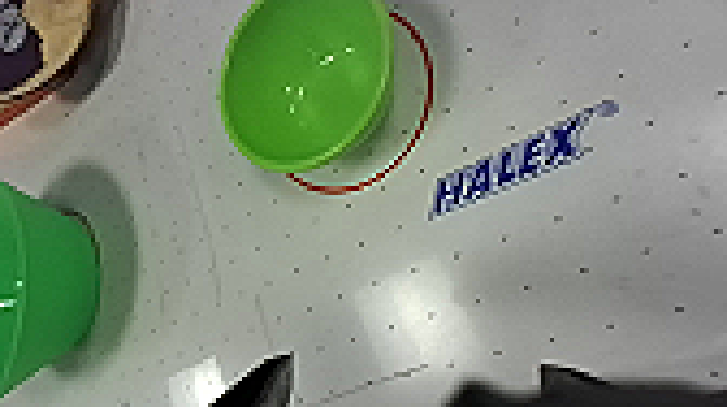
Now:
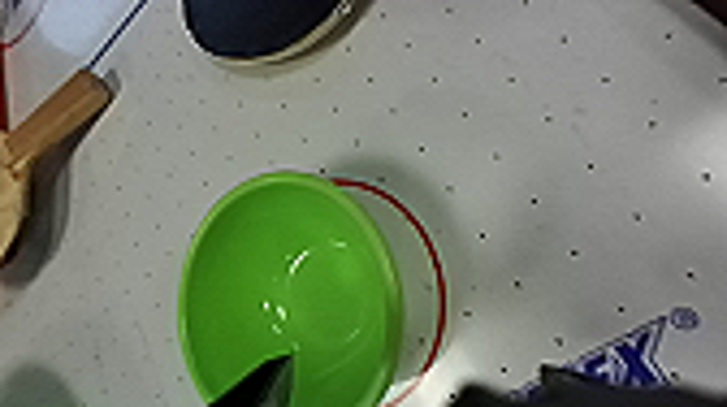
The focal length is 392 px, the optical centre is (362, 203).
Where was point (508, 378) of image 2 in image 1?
[468, 156]
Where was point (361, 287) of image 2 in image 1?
[366, 89]
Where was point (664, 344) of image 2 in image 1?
[589, 126]
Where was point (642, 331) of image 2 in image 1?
[573, 119]
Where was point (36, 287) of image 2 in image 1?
[91, 101]
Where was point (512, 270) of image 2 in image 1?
[489, 77]
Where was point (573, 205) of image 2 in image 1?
[547, 23]
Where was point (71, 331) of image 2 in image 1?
[119, 135]
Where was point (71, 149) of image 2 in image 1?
out of view
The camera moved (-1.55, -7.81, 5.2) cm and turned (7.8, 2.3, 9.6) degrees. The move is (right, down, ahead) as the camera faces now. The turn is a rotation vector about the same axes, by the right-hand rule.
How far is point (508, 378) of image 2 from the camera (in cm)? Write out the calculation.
In image 1: (468, 156)
Lens distortion: small
With the camera's turn undone = (468, 156) rotated by (-7.8, -2.3, -9.6) degrees = (446, 194)
Parallax in y = 194 - 378 = -184 px
Pixels from centre = 194 - 203 = -9 px
Depth = (focal length * move down - pixels from centre * move ahead) / parallax = (392 * (-7.81) - (-9) * 5.2) / (-184) = (-3061.52 - (-46.8)) / (-184) = -3014.72 / (-184) = 16.4 cm
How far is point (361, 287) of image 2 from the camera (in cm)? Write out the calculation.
In image 1: (366, 89)
Lens distortion: small
With the camera's turn undone = (366, 89) rotated by (-7.8, -2.3, -9.6) degrees = (336, 147)
Parallax in y = 147 - 287 = -140 px
Pixels from centre = 147 - 203 = -56 px
Depth = (focal length * move down - pixels from centre * move ahead) / parallax = (392 * (-7.81) - (-56) * 5.2) / (-140) = (-3061.52 - (-291.2)) / (-140) = -2770.32 / (-140) = 19.8 cm
